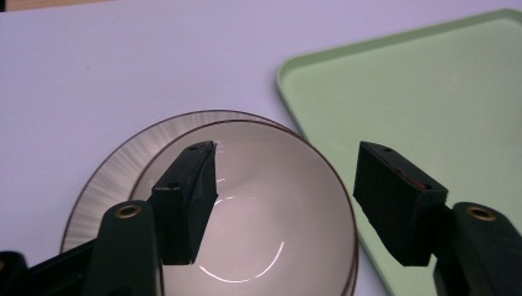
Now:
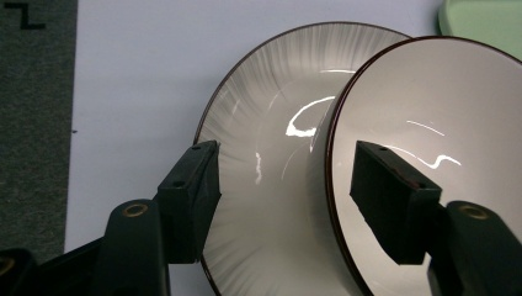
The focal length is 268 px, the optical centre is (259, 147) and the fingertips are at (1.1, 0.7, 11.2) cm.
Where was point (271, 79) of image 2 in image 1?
[136, 167]
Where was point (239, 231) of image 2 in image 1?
out of view
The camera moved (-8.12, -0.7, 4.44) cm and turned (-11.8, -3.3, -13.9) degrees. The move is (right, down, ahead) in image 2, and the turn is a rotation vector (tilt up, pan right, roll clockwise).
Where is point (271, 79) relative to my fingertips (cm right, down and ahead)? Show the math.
In image 1: (136, 167)
Lens distortion: small
Corrected for the turn = (136, 167) rotated by (11.8, 3.3, 13.9) degrees = (158, 84)
Shift in x = 158 - 271 = -113 px
Pixels from centre = 158 - 259 = -101 px
Depth = (focal length * move right - pixels from centre * move ahead) / shift = (268 * (-8.12) - (-101) * 4.44) / (-113) = (-2176.16 - (-448.44)) / (-113) = -1727.72 / (-113) = 15.3 cm
Right of the camera = (x - centre x) * depth / focal length = (271 - 259) * 15.3 / 268 = 0.7 cm
Down from the camera = (y - centre y) * depth / focal length = (79 - 147) * 15.3 / 268 = -3.9 cm
Offset = (right, down, depth) - fingertips = (0.7, -3.9, 15.3) - (1.1, 0.7, 11.2) = (-0.4, -4.6, 4.1) cm
Between the fingers? no
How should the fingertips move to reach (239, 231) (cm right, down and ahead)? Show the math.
In image 1: out of view, so can't triangulate
Depth ~ 13.4 cm
Right of the camera = (x - centre x) * depth / focal length = (239 - 259) * 13.4 / 268 = -1.0 cm
Down from the camera = (y - centre y) * depth / focal length = (231 - 147) * 13.4 / 268 = 4.2 cm
Offset = (right, down, depth) - fingertips = (-1.0, 4.2, 13.4) - (1.1, 0.7, 11.2) = (-2.1, 3.5, 2.2) cm
Between the fingers? no
